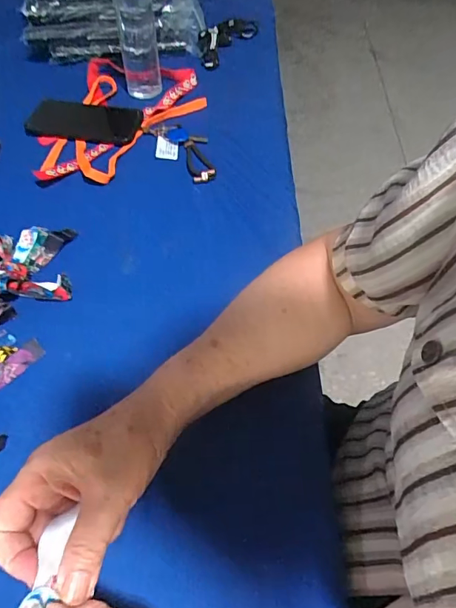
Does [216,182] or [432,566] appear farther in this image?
[216,182]

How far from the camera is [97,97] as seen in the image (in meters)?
0.733

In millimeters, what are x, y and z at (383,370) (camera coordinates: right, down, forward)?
(433, 184, 1269)

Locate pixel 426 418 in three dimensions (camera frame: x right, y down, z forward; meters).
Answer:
(0.100, 0.058, 0.233)

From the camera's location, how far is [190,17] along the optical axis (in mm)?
802

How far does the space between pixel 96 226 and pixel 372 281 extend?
33.5 cm

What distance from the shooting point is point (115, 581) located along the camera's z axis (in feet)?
1.053

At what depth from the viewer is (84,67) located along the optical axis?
80.1 cm

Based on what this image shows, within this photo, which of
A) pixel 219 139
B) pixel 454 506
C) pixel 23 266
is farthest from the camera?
pixel 219 139

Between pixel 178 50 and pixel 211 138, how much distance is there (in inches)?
11.56

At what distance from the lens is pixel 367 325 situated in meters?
0.422

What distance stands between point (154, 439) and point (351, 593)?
19.6 centimetres

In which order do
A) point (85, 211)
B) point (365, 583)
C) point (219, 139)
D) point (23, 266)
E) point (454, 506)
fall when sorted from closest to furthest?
point (454, 506) → point (365, 583) → point (23, 266) → point (85, 211) → point (219, 139)

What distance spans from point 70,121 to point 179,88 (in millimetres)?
187

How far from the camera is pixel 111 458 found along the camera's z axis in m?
0.277

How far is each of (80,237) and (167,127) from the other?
0.252 meters

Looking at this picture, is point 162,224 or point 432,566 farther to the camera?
point 162,224

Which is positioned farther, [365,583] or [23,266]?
[23,266]

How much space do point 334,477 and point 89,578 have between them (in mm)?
240

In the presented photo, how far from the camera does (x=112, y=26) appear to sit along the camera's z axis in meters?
0.735

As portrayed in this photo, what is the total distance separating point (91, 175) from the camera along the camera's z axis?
0.576 metres

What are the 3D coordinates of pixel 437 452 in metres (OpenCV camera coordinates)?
(0.103, 0.073, 0.227)

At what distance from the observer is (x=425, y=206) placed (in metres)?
0.280
